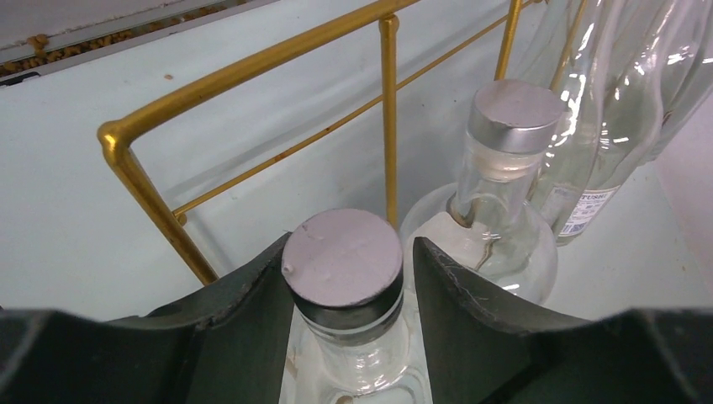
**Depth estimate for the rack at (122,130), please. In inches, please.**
3.0 in

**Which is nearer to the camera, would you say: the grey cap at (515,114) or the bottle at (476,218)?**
The grey cap

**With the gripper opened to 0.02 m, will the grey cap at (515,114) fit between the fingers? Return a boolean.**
False

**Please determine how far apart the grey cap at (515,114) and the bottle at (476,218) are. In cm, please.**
6.3 cm

